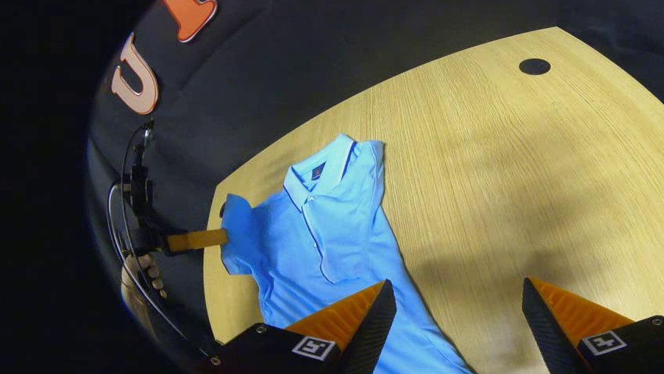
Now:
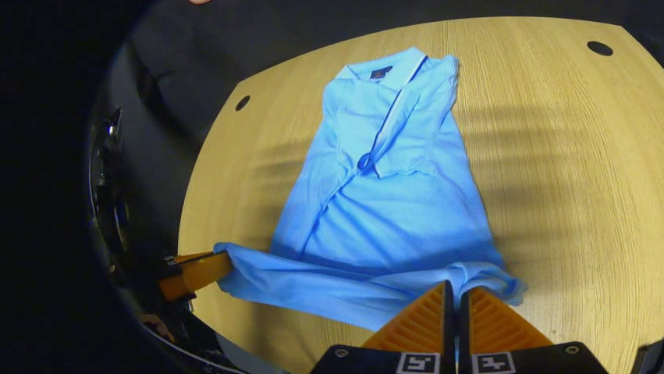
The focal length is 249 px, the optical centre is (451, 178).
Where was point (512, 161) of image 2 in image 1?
[445, 252]
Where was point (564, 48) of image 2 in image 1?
[493, 83]
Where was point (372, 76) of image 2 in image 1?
[313, 175]
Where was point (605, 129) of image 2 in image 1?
[551, 179]
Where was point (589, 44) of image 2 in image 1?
[522, 66]
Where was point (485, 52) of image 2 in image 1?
[409, 118]
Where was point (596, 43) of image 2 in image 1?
[530, 61]
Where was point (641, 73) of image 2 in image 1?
[589, 80]
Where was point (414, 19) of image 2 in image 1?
[342, 94]
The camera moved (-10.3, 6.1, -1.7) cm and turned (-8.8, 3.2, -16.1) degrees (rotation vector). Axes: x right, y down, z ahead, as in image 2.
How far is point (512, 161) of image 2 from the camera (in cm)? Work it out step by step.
Match in image 1: (445, 252)
Lens distortion: too large to triangulate
Depth ≈ 26.5 cm
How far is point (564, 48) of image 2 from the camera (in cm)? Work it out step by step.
Match in image 1: (493, 83)
Lens distortion: too large to triangulate
Depth ≈ 35.0 cm
